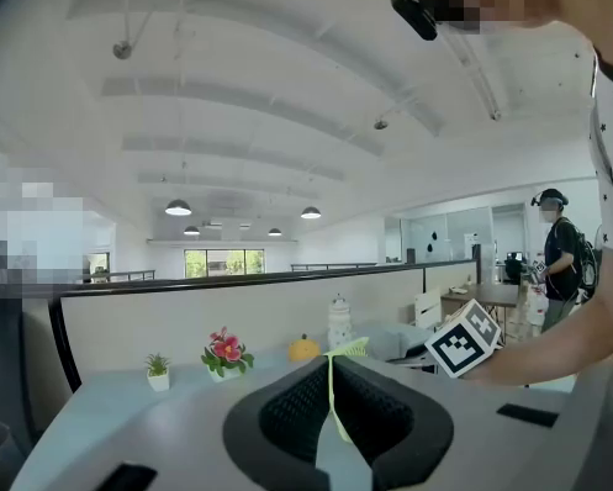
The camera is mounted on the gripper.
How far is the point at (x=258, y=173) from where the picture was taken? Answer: 15.6 ft
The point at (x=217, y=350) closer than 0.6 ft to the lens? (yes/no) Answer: no
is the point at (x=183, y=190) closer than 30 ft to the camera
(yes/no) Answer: yes
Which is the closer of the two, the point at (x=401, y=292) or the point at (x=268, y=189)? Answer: the point at (x=401, y=292)
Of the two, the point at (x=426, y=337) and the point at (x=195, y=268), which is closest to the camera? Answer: the point at (x=426, y=337)
